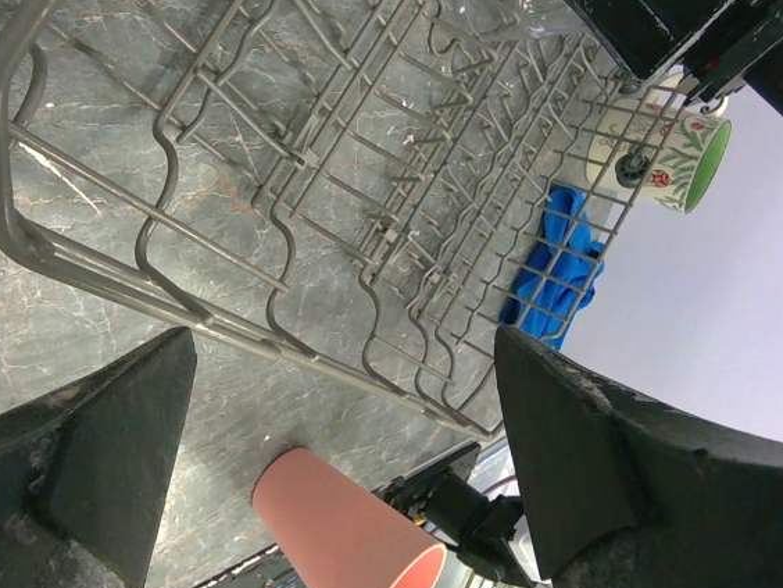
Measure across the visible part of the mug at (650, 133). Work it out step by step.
Real span ≈ 14.3 cm
Edge pixels: (602, 118), (722, 157)
Apparent span = √((722 - 602)² + (157 - 118)²) = 126 px
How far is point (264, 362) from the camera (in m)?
0.355
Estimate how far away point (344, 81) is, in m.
0.304
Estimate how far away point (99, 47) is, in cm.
21.0
